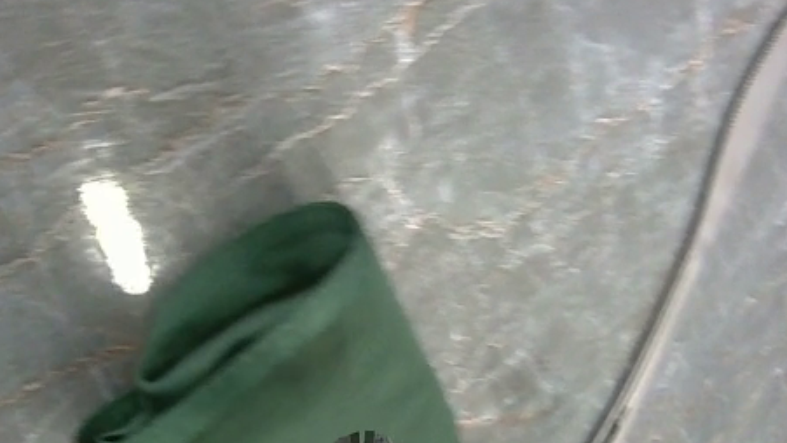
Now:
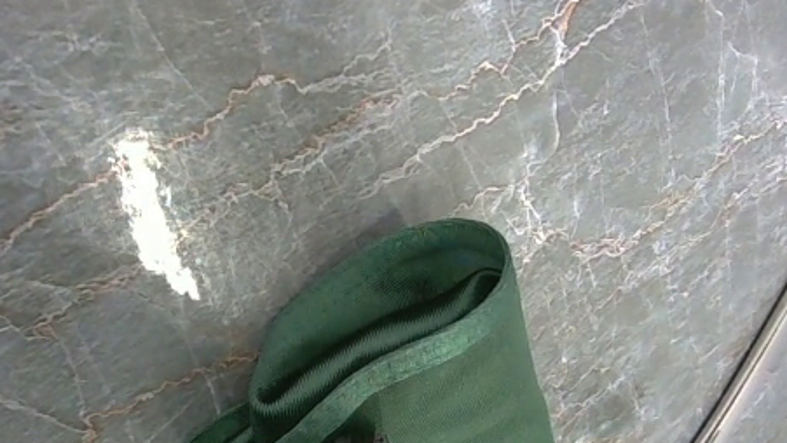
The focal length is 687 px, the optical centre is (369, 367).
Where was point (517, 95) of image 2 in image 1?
[367, 92]
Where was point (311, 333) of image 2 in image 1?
[186, 320]
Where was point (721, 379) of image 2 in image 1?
[627, 350]
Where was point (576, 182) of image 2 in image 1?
[442, 169]
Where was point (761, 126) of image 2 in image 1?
[626, 109]
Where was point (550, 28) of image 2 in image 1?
[390, 31]
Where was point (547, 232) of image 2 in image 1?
[418, 217]
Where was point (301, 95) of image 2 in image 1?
[152, 103]
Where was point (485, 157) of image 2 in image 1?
[343, 151]
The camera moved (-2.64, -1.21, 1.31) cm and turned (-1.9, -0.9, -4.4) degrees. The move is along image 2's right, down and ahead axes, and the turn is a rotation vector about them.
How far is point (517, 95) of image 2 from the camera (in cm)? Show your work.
Match in image 1: (367, 92)
Lens distortion: small
Without the rotation = (367, 92) rotated by (1.9, 0.9, 4.4) degrees = (400, 66)
Disparity in x = 400 - 517 = -117 px
Pixels from centre = 400 - 369 = 31 px
Depth = (focal length × move right - pixels from centre × move ahead) / disparity = (687 × (-2.64) - 31 × 1.31) / (-117) = (-1813.68 - 40.61) / (-117) = -1854.29 / (-117) = 15.8 cm
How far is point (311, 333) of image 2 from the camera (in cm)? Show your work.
Match in image 1: (186, 320)
Lens distortion: small
Without the rotation = (186, 320) rotated by (1.9, 0.9, 4.4) degrees = (202, 284)
Disparity in x = 202 - 311 = -109 px
Pixels from centre = 202 - 369 = -167 px
Depth = (focal length × move right - pixels from centre × move ahead) / disparity = (687 × (-2.64) - (-167) × 1.31) / (-109) = (-1813.68 - (-218.77)) / (-109) = -1594.91 / (-109) = 14.6 cm
